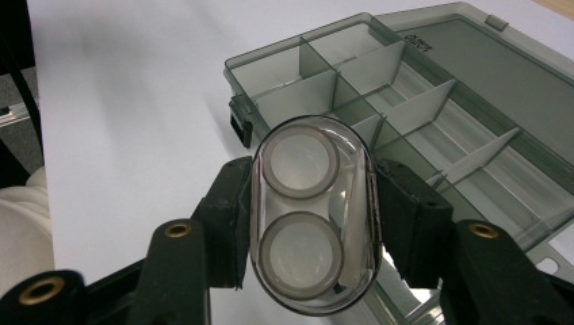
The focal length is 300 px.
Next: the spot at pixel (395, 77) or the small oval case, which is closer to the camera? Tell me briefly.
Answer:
That would be the small oval case.
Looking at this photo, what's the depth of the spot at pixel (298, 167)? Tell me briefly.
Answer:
That's 8.3 cm.
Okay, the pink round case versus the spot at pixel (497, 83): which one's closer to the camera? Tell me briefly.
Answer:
I'd need a view that shows the pink round case, and this one doesn't.
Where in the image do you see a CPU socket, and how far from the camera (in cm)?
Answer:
I'd need a view that shows the CPU socket, and this one doesn't.
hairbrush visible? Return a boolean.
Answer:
False
